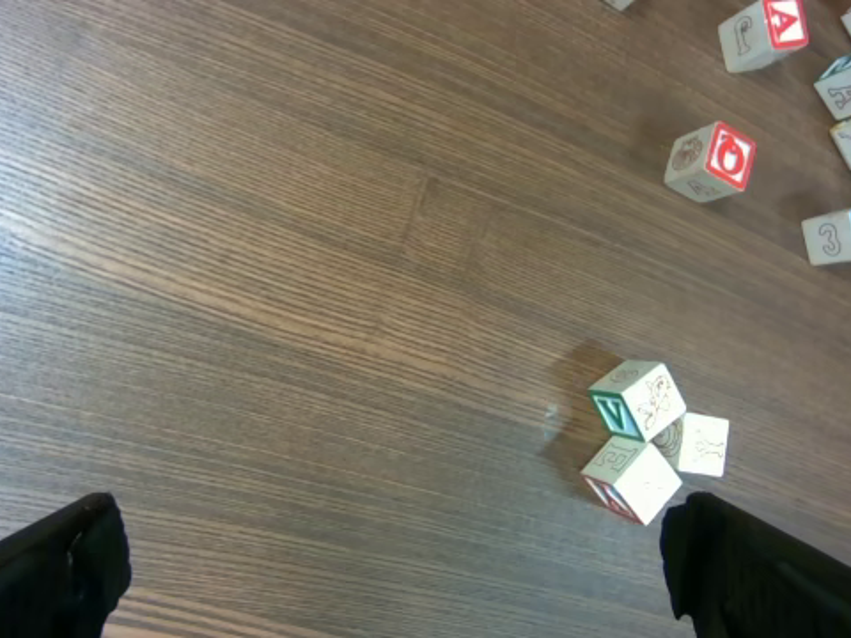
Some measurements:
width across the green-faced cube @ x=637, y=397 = 0.039 metres
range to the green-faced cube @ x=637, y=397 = 0.283 metres
